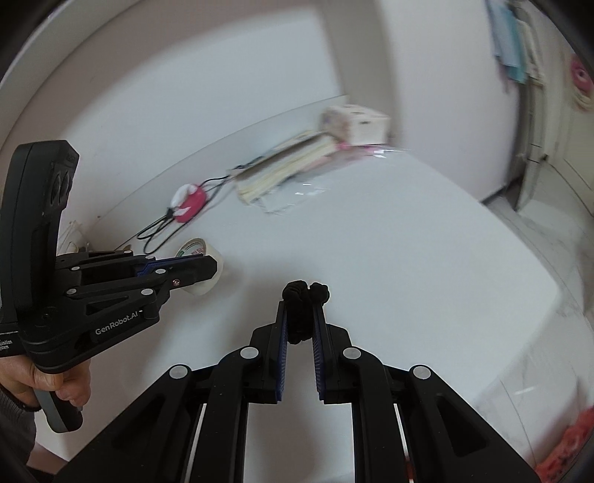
Check: the spot at (182, 166) nearer than 200 mm to camera?
Nope
Depth of the spot at (252, 440) from the viewer, in millimetres?
~175 mm
I'm checking: the spot at (165, 344) further than 200 mm from the camera?
Yep
Could you estimate how far the spot at (363, 133) is from the camera, in millimetres?
~386 mm
nearer the camera? the spot at (329, 406) or the spot at (143, 279)
The spot at (143, 279)
Give me the direct distance from the spot at (252, 440) to the spot at (294, 339). (in millimetres)
~162 mm
Please compute the straight-line distance between the spot at (329, 406) and the spot at (182, 166). (in millimetres)
~528 mm
